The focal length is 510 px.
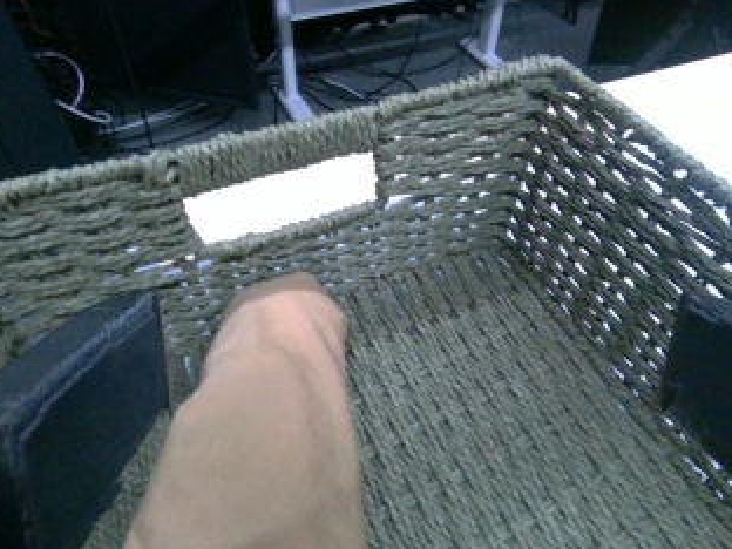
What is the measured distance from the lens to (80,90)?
1.25 meters

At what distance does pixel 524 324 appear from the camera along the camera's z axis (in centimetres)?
27.1

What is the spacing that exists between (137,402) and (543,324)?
0.23 m

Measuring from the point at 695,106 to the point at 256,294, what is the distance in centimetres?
45.9

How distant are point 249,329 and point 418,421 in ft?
0.29

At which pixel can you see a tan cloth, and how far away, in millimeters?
(263,439), 171 millimeters

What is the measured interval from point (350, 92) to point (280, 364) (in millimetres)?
1642

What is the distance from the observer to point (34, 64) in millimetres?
1001

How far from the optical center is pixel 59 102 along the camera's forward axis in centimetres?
119.0

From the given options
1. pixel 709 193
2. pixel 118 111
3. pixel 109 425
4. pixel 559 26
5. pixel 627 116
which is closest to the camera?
pixel 109 425

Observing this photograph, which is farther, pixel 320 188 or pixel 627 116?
pixel 320 188

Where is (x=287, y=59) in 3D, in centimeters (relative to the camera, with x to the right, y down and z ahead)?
(-23.8, -65.2, 154.4)

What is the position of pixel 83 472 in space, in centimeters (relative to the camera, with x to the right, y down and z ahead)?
(-3.6, 2.5, 6.5)

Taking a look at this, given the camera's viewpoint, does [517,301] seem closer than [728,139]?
Yes

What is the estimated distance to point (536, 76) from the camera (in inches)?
8.90

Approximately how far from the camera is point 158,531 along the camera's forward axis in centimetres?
15.4

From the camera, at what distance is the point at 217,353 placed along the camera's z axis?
0.657ft

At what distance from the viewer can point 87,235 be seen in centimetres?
18.9
